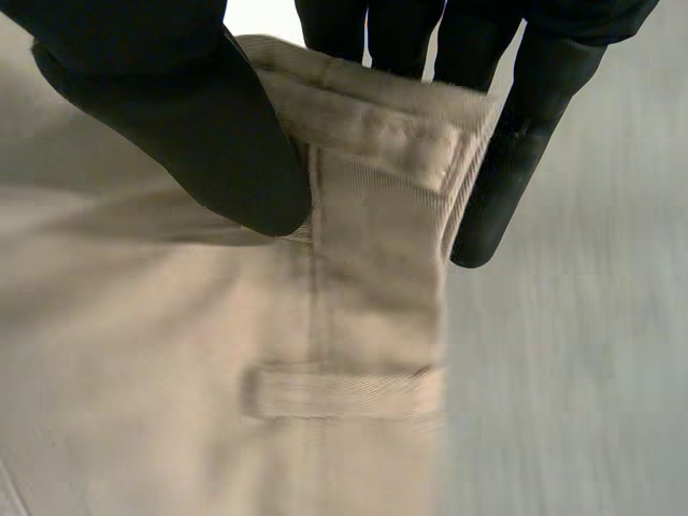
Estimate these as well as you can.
Let me know the depth of the spot at (581,263).
1) 580 mm 2) 1542 mm 3) 946 mm
Answer: 1
Tell me how far into the scene the spot at (657,380) sits, measured from the camera.
1) 999 mm 2) 528 mm
Answer: 2
Given 800 mm, is the spot at (473,338) nearer the camera than that?
1) No 2) Yes
Answer: 2
For this image, determine the depth of the spot at (672,272).
1) 381 mm 2) 548 mm
Answer: 2
I'm wondering how far the spot at (581,263) is from the spot at (473,338).
1) 283 mm 2) 179 mm
Answer: 2
Need depth of the spot at (681,253) from the camera.
1) 550 mm 2) 319 mm
Answer: 1
